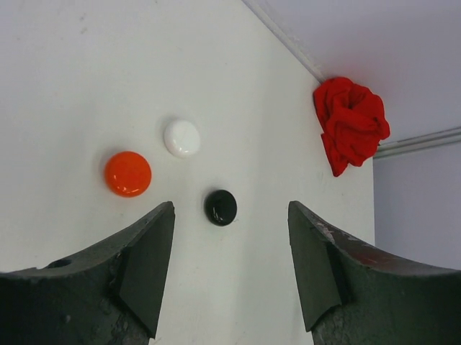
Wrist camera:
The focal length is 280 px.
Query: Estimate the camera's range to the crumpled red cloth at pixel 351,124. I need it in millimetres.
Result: The crumpled red cloth at pixel 351,124 appears at a camera distance of 584 mm.
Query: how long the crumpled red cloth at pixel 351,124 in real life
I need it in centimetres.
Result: The true length of the crumpled red cloth at pixel 351,124, not its pixel size, is 20.3 cm.
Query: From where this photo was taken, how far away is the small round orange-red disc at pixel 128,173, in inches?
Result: Looking through the camera, the small round orange-red disc at pixel 128,173 is about 11.4 in away.
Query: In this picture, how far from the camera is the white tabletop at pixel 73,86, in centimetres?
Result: The estimated depth of the white tabletop at pixel 73,86 from the camera is 28.2 cm.
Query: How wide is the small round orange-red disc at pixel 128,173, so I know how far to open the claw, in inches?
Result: The physical width of the small round orange-red disc at pixel 128,173 comes out to 1.9 in.
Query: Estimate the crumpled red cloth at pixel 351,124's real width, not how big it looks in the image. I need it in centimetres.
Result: The width of the crumpled red cloth at pixel 351,124 is 13.3 cm.
